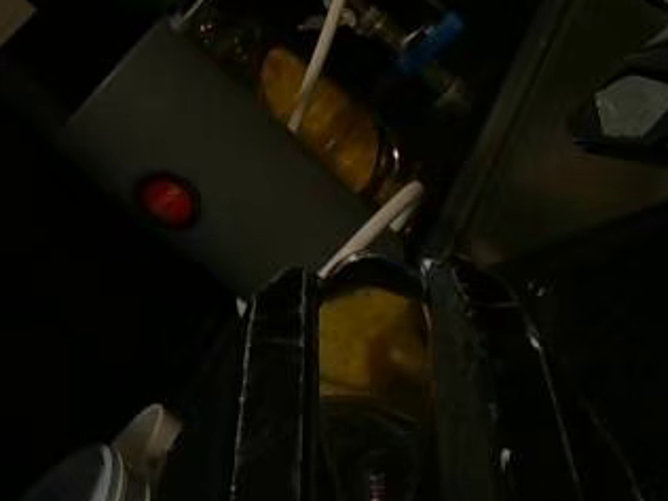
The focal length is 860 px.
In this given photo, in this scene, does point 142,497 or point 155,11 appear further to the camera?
point 155,11

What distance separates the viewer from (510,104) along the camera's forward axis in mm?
713

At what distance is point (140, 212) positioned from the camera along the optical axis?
1.864 ft

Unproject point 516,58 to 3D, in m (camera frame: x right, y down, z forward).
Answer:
(0.159, -0.169, 0.743)

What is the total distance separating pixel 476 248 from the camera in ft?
2.089

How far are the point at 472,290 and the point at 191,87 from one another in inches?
19.44

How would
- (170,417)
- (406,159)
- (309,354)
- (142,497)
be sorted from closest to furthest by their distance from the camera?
(309,354) < (142,497) < (170,417) < (406,159)

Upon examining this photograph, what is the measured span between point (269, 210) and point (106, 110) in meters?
0.124

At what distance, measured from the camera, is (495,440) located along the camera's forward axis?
0.244 ft

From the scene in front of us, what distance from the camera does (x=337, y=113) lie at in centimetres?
71.1

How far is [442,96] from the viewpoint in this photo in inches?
30.19

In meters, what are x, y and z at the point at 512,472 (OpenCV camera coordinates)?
(0.014, 0.018, 0.072)

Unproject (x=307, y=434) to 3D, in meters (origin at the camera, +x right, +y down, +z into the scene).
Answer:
(-0.002, 0.016, 0.076)

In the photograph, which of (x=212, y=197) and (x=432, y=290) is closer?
(x=432, y=290)

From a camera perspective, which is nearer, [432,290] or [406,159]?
[432,290]

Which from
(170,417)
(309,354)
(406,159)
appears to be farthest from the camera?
(406,159)

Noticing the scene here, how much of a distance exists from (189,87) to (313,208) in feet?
0.383

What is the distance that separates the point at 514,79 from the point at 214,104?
28.6cm

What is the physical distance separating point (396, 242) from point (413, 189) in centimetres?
3.9

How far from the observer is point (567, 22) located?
2.499ft

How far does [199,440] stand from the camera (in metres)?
0.077

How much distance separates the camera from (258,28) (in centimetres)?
68.6
